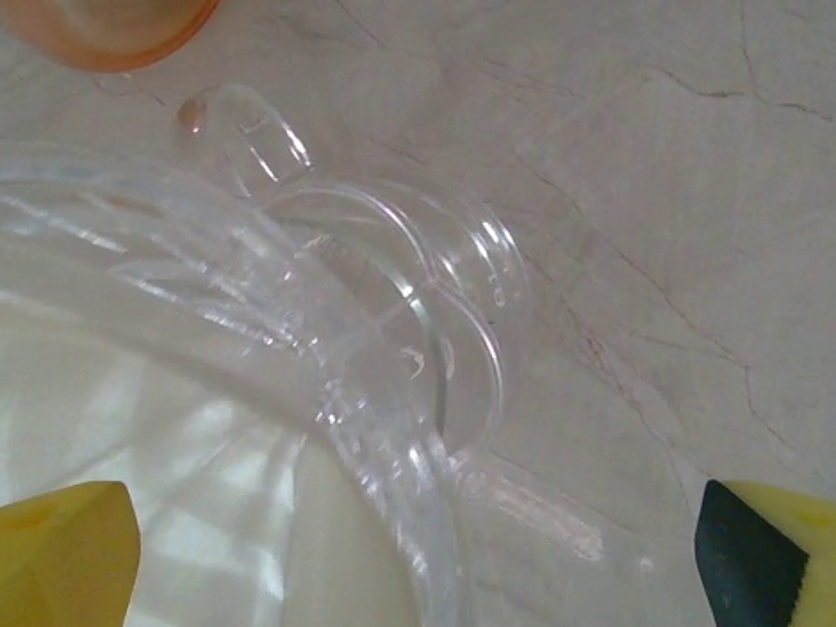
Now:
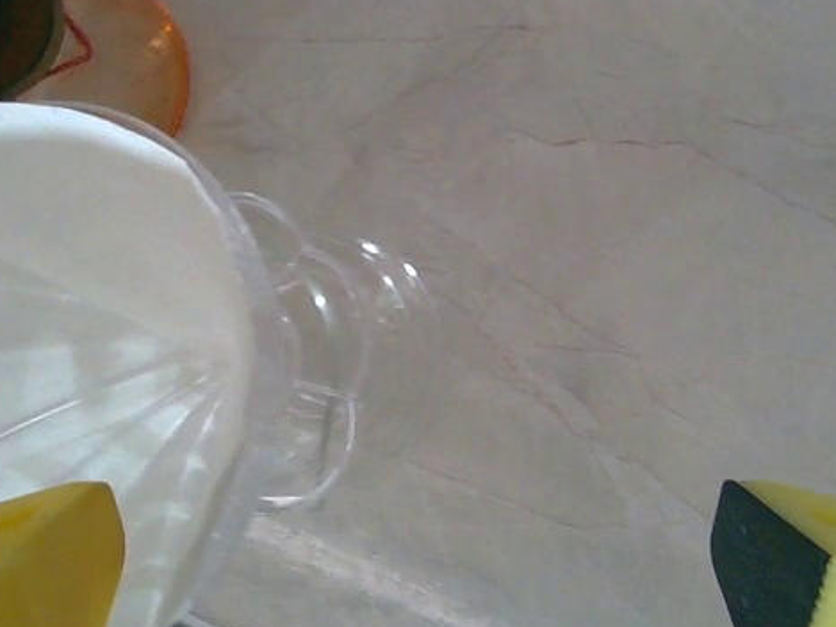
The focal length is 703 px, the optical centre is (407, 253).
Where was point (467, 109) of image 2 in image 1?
[598, 27]
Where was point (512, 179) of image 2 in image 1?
[639, 129]
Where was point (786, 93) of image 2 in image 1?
out of view
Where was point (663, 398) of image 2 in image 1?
[766, 416]
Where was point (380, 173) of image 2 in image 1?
[473, 93]
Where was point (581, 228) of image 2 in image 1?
[713, 206]
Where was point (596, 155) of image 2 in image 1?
[751, 117]
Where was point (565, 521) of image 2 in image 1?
[625, 523]
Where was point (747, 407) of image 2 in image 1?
out of view
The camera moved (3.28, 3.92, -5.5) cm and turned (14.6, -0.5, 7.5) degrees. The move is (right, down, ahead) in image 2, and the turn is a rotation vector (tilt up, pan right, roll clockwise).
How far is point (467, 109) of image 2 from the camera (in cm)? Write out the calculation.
In image 1: (598, 27)
Lens distortion: small
Without the rotation = (598, 27) rotated by (-14.6, 0.5, -7.5) degrees = (577, 191)
Shift in x = 577 − 467 = 110 px
Pixels from centre = 577 − 407 = 170 px
Depth = (focal length × move right − pixels from centre × move ahead) ÷ shift = (703 × 3.28 − 170 × (-5.5)) ÷ 110 = (2305.84 − (-935)) ÷ 110 = 3240.84 ÷ 110 = 29.5 cm
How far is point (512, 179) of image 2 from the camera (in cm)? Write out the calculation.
In image 1: (639, 129)
Lens distortion: small
Without the rotation = (639, 129) rotated by (-14.6, 0.5, -7.5) degrees = (635, 280)
Shift in x = 635 − 512 = 123 px
Pixels from centre = 635 − 407 = 228 px
Depth = (focal length × move right − pixels from centre × move ahead) ÷ shift = (703 × 3.28 − 228 × (-5.5)) ÷ 123 = (2305.84 − (-1254)) ÷ 123 = 3559.84 ÷ 123 = 28.9 cm
